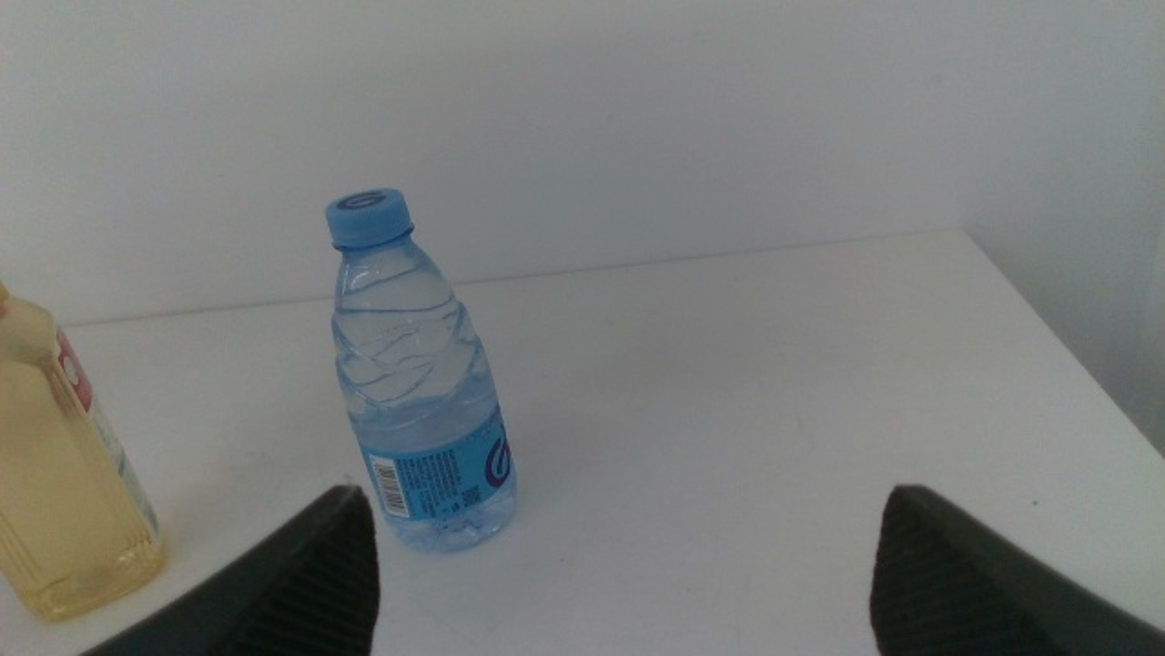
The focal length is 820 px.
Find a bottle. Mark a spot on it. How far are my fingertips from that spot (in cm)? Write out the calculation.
Where the fingertips would meet: pixel (628, 547), depth ≈ 11.9 cm
Bottle: pixel (414, 374), depth ≈ 34.1 cm
Forward = object depth − fingertip depth = 34.1 − 11.9 = 22.2 cm
Right of the fingertips ≈ -7.6 cm
Down from the fingertips ≈ -1.2 cm
Distance = √(forward² + right² + down²) = √(22.2² + (-7.6)² + (-1.2)²) = 23.5 cm
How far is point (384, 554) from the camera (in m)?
0.39
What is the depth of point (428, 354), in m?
0.34
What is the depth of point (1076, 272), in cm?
63.0
